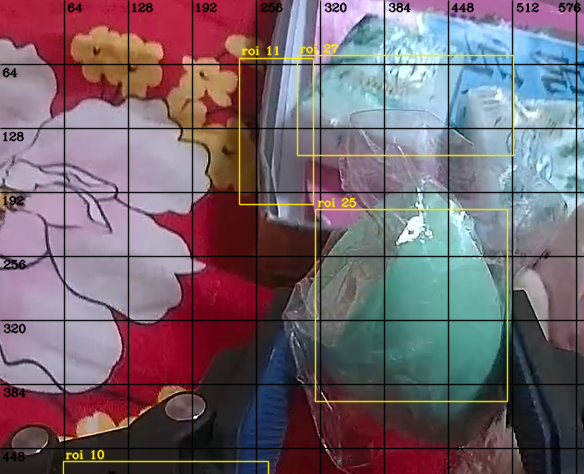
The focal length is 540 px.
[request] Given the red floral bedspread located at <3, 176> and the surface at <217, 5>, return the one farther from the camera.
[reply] surface at <217, 5>
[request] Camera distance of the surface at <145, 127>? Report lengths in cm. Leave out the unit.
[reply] 21.1
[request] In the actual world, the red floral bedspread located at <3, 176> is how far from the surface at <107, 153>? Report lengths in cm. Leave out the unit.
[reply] 4.4
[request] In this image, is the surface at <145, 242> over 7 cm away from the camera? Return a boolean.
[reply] True
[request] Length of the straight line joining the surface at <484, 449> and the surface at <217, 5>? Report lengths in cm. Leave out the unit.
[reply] 23.1
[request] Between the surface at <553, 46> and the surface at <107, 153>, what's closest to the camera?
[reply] surface at <107, 153>
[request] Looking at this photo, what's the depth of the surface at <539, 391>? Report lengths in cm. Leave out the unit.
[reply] 8.4
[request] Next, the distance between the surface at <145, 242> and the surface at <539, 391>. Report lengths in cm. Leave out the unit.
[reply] 12.8
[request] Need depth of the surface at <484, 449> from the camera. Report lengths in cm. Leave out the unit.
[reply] 11.4
